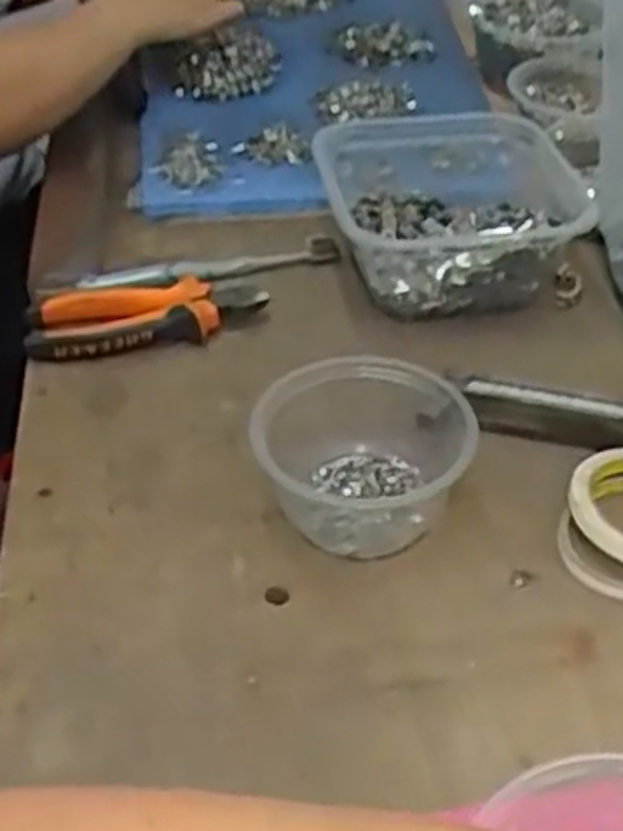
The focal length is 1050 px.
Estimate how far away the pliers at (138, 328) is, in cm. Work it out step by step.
Edge pixels: (28, 333), (269, 300)
Real size parallel to the image plane ≈ 15.9 cm
Apparent size = √((269 - 28)² + (333 - 300)²) = 243 px
Distance from the camera = focal length × real size / apparent size = 1050 × 15.9 / 243 = 68.7 cm
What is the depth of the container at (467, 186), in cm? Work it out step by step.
Edge pixels: (331, 213), (598, 213)
Real size parallel to the image plane ≈ 19.2 cm
Apparent size = 598 - 331 = 267 px
Distance from the camera = focal length × real size / apparent size = 1050 × 19.2 / 267 = 75.5 cm
